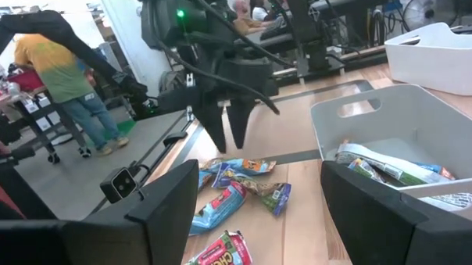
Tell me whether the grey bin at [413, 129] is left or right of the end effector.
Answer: right
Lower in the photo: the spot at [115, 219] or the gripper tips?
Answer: the spot at [115, 219]
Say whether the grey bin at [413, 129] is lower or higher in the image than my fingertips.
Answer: higher
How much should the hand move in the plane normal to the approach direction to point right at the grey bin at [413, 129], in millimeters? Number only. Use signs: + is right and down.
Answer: [232, 70]
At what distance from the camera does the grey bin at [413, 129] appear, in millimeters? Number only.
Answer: 345
